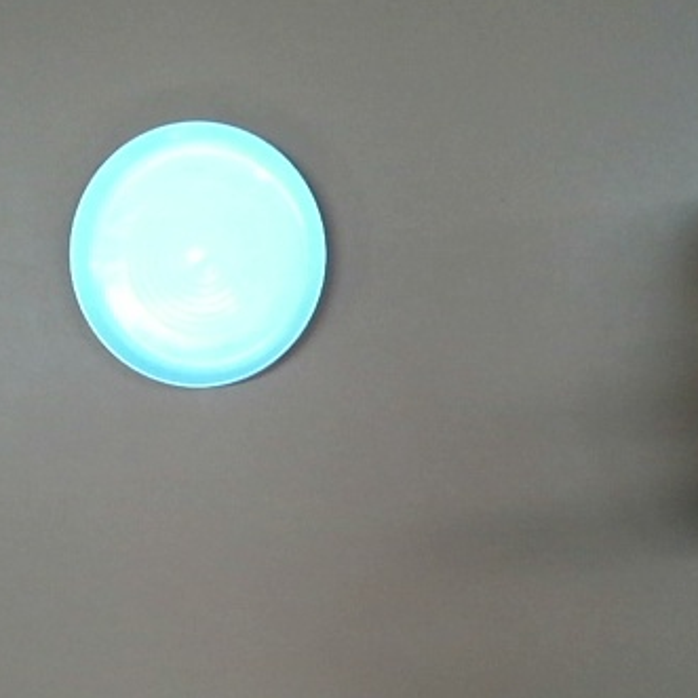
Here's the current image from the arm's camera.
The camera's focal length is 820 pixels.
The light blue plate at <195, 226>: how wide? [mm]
~185 millimeters.
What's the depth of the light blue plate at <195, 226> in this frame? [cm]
~59.0 centimeters.
